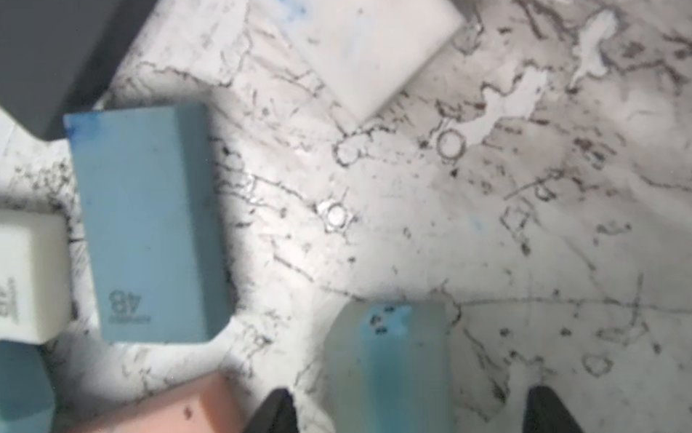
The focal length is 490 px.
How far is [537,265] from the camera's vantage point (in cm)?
9.2

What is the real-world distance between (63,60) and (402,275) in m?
0.076

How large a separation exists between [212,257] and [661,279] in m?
0.086

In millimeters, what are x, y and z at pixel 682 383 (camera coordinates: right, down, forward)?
(64, 29, 89)

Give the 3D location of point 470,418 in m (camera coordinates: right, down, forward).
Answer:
(0.026, 0.038, 0.105)

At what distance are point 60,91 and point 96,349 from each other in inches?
2.25

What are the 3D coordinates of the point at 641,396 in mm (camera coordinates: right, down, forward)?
(57, 32, 92)

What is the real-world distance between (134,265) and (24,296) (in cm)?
2.8

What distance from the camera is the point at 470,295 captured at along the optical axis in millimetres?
97

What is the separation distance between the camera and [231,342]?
116mm

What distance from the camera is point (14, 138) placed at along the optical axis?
0.390 feet

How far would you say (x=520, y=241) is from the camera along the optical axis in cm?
9.1

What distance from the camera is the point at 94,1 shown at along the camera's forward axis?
9.4 cm

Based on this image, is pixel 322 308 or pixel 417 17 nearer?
pixel 417 17

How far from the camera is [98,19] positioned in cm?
9.5

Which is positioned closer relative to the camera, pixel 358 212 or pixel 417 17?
pixel 417 17

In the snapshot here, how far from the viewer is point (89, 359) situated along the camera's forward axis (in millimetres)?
129

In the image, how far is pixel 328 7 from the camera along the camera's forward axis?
0.263 ft

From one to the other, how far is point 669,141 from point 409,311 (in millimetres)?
55

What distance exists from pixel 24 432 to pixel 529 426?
0.101 metres

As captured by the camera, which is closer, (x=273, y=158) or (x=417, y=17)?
(x=417, y=17)
